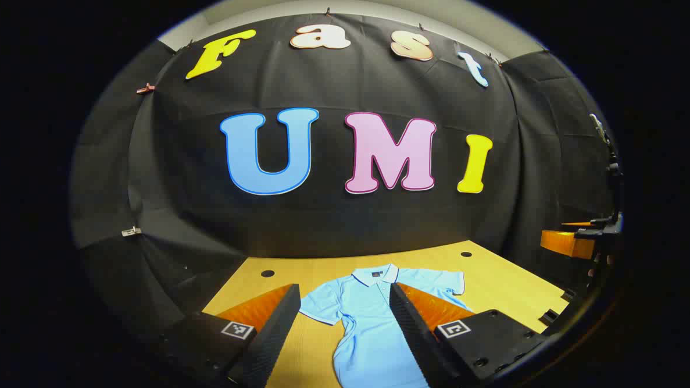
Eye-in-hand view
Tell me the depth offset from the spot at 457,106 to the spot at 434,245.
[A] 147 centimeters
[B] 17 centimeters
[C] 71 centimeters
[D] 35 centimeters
[B] 17 centimeters

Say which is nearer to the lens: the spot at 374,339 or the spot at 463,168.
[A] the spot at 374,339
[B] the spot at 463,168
[A] the spot at 374,339

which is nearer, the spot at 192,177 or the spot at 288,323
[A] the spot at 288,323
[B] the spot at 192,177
[A] the spot at 288,323

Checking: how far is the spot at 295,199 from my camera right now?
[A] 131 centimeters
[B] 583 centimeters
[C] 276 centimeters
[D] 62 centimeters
[D] 62 centimeters

